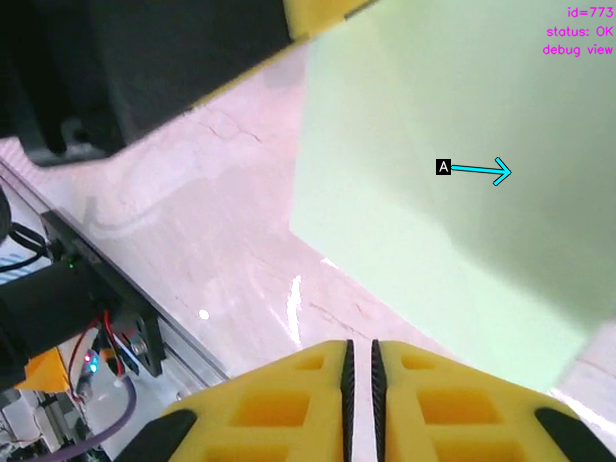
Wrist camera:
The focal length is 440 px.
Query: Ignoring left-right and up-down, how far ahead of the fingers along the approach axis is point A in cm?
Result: 2.4 cm
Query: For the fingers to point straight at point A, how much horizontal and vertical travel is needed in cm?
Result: Right 3.3 cm and up 3.3 cm
